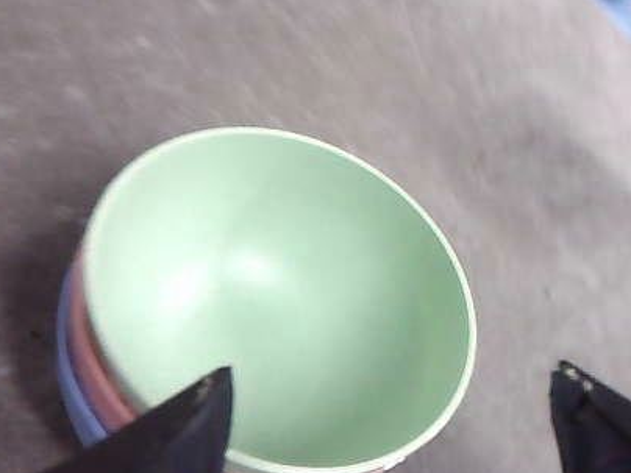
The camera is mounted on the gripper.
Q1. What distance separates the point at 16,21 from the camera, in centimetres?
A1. 44.4 cm

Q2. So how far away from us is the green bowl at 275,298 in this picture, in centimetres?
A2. 36.4 cm

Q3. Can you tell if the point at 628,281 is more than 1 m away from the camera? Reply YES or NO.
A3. NO

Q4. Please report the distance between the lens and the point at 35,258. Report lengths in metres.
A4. 0.360 m

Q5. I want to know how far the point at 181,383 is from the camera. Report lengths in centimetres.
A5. 33.2 cm

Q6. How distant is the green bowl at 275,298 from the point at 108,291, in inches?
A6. 4.4 in

